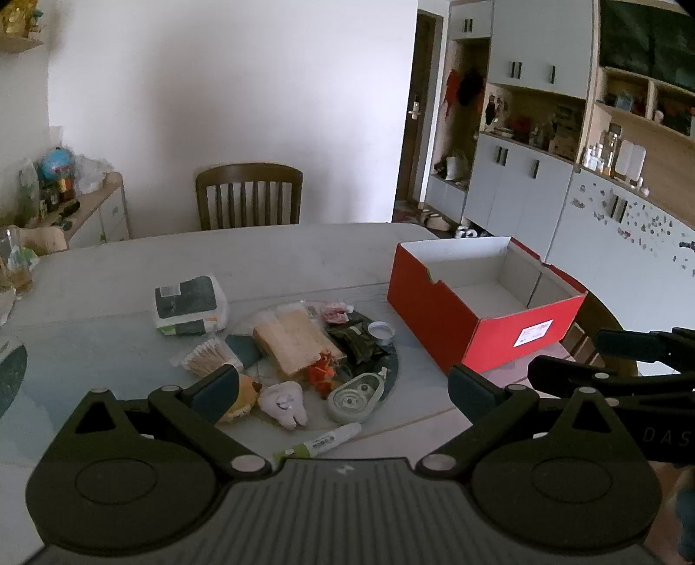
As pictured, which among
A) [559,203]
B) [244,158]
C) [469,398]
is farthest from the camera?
[559,203]

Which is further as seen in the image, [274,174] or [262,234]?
[274,174]

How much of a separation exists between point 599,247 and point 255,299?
2.025 metres

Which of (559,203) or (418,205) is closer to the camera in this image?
(559,203)

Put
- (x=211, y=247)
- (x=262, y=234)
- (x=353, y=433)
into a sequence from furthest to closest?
1. (x=262, y=234)
2. (x=211, y=247)
3. (x=353, y=433)

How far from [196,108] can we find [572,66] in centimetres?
224.1

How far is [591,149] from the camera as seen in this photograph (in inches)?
59.60

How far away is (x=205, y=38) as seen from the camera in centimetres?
90.7

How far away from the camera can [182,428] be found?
71mm

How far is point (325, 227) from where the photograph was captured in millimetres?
810

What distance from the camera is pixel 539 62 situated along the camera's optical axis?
1578mm

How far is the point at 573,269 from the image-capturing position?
69.73 inches

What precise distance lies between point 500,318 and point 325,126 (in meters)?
1.227

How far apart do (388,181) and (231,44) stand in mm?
986

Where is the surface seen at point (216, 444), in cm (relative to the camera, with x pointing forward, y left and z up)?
(6.6, 3.0, -3.6)

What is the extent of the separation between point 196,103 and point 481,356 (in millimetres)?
1313

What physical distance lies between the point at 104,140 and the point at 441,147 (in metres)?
2.981

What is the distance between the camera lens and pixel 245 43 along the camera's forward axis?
97.9 cm

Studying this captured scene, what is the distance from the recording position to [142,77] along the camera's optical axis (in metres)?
0.896

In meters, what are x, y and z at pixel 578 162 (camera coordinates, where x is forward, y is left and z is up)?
(1.590, -1.521, 0.830)

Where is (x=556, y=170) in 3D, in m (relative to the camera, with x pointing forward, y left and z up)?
(1.759, -1.439, 0.817)

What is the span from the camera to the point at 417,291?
47.4 centimetres

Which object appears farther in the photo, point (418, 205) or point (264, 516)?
point (418, 205)
